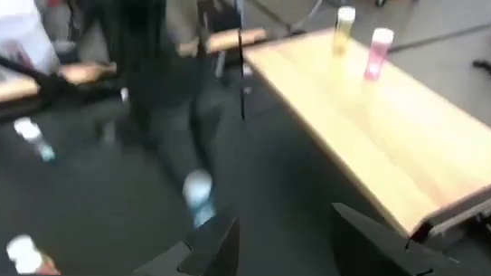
Work out how far the gripper fingertips are from the white cap located at <23, 253>. I need it in metres. Answer: Around 0.382 m, I'd say.
which way to nudge the arm for the pink bottle located at <382, 42>, left or right Answer: My answer: right.
Operator question: is the yellow white-capped bottle located at <345, 16> on the right of the gripper? Yes or no? Answer: yes
How far past the fingertips, in the pointing direction, is the pink bottle located at <382, 42> (metres)? Answer: 0.336 m.
If the hand keeps moving straight where it points, how far until the fingertips are level with the yellow white-capped bottle located at <345, 16> (metres)? Answer: Still 0.413 m.
